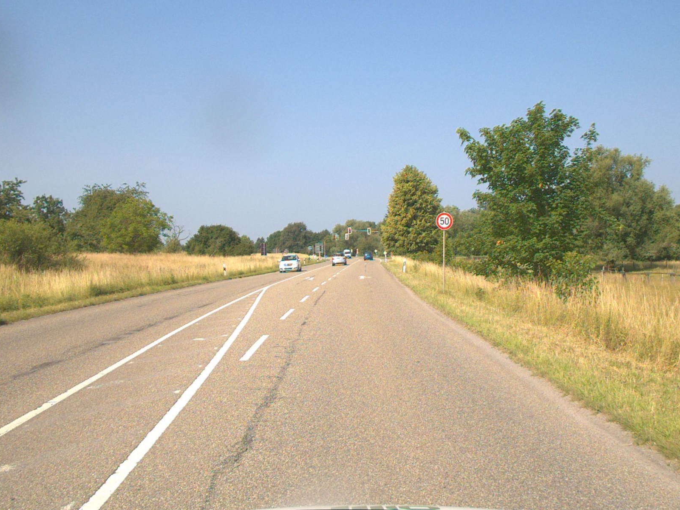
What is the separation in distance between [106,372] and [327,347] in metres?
3.66

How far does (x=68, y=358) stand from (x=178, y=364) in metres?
1.93

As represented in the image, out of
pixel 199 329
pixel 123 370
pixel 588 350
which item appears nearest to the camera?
pixel 123 370

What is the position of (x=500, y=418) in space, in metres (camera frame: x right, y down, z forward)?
(1.53, 1.49, 6.52)

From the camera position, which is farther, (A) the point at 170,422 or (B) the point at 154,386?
(B) the point at 154,386

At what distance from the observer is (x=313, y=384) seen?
816 cm

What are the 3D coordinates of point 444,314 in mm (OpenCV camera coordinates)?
(2692, 1447, 17589)

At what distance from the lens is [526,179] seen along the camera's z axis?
22.3 m

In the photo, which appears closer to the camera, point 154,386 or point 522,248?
point 154,386

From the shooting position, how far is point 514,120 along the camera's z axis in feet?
82.5

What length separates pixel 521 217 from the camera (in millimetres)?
22224

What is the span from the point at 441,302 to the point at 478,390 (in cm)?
1220

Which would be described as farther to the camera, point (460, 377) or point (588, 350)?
point (588, 350)

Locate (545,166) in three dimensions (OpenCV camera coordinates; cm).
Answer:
(668, -274, 2214)

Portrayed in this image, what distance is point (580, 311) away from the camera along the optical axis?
14.1 meters

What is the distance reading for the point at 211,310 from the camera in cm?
1883

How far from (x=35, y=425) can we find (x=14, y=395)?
159cm

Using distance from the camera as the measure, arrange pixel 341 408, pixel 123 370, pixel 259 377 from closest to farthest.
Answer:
pixel 341 408, pixel 259 377, pixel 123 370

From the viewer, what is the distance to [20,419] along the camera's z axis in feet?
21.3

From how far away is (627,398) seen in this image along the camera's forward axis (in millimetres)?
6896

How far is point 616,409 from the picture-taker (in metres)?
6.59

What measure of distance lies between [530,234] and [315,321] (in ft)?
32.2

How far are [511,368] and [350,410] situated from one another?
3353 millimetres
